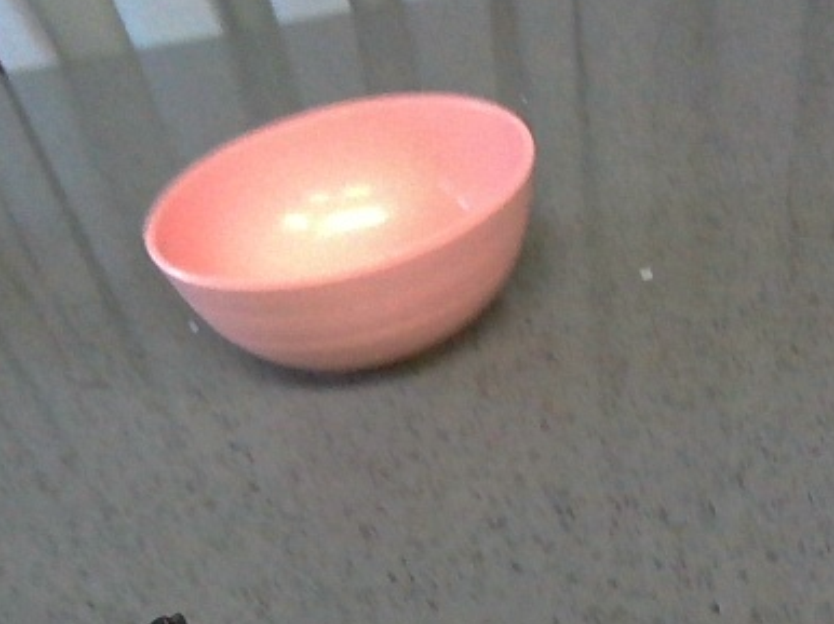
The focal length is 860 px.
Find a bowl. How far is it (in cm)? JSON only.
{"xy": [338, 240], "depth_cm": 35.5}
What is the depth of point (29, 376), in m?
0.34
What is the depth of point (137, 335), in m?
0.34
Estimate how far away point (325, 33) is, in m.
0.63
